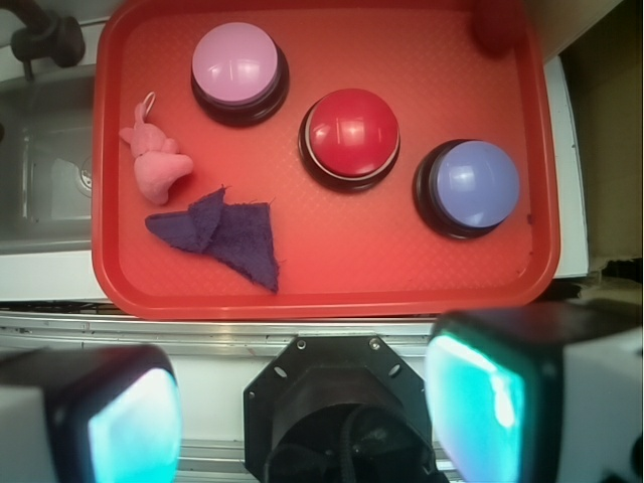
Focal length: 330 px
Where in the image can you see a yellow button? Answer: I don't see a yellow button.
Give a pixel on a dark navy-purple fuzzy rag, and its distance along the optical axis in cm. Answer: (x=222, y=234), 27.1 centimetres
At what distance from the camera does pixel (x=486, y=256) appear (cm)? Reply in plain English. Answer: Depth: 29.0 centimetres.
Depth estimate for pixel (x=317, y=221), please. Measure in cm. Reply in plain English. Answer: It's roughly 29.0 centimetres from the lens.
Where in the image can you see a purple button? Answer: (x=470, y=184)
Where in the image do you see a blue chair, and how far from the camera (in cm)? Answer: There isn't a blue chair in this view.
